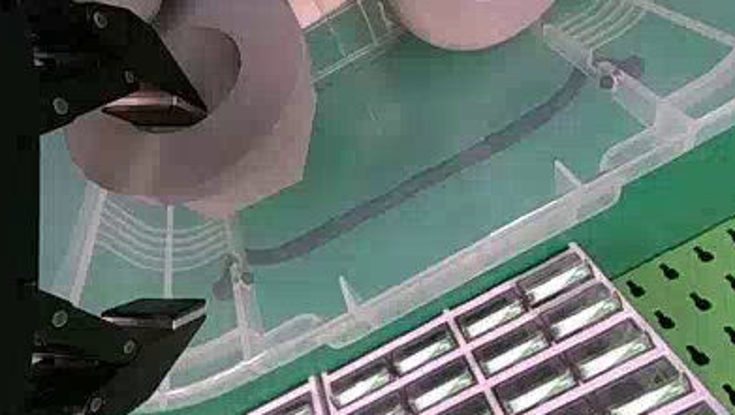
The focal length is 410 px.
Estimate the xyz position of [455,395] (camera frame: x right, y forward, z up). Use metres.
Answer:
(0.089, 0.401, -0.189)

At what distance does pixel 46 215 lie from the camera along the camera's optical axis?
0.14 meters

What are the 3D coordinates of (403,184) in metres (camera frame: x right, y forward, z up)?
(0.016, 0.182, 0.010)

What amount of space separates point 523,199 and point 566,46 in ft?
0.28

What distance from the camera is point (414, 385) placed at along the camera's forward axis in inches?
16.60

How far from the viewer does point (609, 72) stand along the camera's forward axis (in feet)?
0.54

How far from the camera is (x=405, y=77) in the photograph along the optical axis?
214 mm

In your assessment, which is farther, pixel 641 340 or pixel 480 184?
pixel 641 340

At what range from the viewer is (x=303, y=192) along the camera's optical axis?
0.654ft

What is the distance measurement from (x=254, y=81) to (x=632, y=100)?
14.4 centimetres

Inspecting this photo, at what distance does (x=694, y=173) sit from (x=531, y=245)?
0.41m

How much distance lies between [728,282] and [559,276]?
0.27 m

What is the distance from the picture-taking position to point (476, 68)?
0.20m

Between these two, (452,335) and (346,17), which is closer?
(346,17)

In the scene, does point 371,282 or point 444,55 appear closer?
point 371,282

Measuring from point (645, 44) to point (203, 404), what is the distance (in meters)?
0.50

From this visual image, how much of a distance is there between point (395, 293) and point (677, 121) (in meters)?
0.12

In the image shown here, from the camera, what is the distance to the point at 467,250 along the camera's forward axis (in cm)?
14.9

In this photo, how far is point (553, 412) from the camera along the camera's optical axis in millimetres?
360

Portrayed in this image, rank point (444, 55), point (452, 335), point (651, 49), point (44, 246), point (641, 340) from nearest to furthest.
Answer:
point (44, 246), point (651, 49), point (444, 55), point (641, 340), point (452, 335)

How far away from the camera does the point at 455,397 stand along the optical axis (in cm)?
40.0

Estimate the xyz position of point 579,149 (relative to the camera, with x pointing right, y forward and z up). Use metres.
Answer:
(0.082, 0.154, 0.022)

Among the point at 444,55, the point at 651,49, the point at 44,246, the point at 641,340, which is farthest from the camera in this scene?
the point at 641,340
